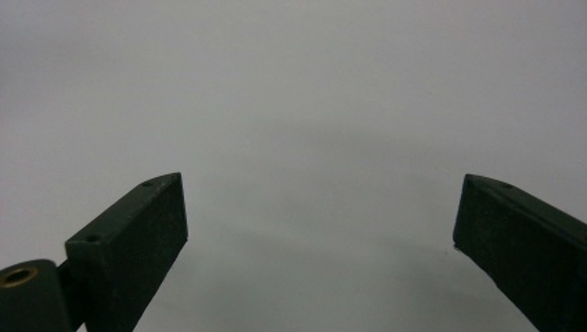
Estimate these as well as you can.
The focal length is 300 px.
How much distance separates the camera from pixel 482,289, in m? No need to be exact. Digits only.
0.10
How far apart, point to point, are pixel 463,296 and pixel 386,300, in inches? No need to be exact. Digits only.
1
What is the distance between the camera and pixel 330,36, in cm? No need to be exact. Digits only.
21
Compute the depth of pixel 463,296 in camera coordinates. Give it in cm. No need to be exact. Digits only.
10
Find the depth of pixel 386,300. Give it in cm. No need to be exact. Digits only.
10
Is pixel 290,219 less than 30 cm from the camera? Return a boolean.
true
